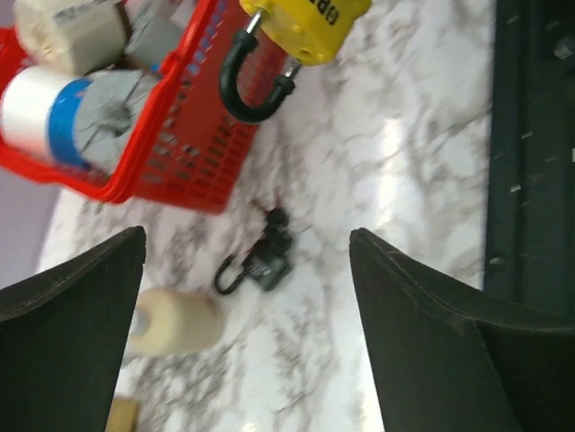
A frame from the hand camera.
Question: To get my fingers lined up with the yellow padlock at (x=307, y=8), which way and how far do I move sideways?
Answer: 23 millimeters right

Question: How far apart are the fingertips and the red basket at (x=183, y=157)?
Answer: 331 millimeters

Question: With 30 millimeters more along my pointing direction, would I still be short of the yellow padlock at (x=307, y=8)?
Answer: yes

